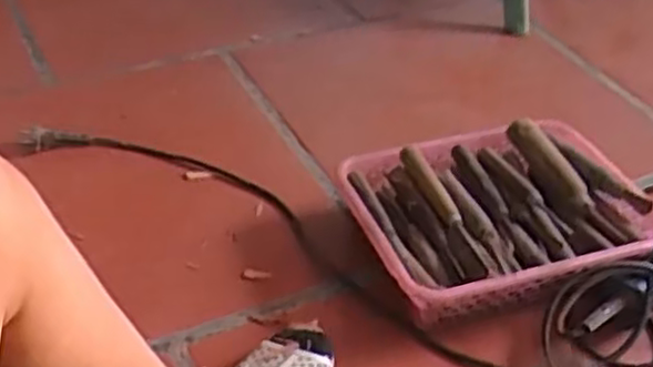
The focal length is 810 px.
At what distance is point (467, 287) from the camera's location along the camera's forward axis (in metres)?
0.793

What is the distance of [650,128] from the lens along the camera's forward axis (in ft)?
3.899

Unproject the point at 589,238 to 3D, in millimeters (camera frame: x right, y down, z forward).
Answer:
(279, 59, 875)

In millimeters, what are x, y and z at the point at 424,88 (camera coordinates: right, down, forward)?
(161, -158, 1354)

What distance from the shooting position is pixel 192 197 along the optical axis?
100.2cm

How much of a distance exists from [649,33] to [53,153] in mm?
970

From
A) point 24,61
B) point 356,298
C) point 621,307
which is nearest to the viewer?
point 621,307

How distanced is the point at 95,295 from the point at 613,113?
0.984 meters

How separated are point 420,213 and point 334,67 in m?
0.488

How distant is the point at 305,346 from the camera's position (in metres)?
0.777

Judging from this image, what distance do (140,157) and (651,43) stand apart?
87.0cm

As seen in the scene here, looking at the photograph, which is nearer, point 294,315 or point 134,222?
point 294,315

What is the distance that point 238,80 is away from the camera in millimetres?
1159

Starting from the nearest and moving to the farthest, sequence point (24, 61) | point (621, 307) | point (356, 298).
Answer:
point (621, 307) < point (356, 298) < point (24, 61)

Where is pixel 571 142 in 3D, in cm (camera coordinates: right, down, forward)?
(29.8, -5.0, 100.2)

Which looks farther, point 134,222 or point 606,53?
point 606,53

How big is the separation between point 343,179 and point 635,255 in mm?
320

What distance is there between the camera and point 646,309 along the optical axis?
831mm

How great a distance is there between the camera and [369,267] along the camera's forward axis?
94.1 cm

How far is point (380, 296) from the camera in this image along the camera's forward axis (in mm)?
924

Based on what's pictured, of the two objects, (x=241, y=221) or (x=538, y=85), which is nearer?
(x=241, y=221)

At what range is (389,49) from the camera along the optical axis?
4.452ft

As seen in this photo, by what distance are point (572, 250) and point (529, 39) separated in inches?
22.49
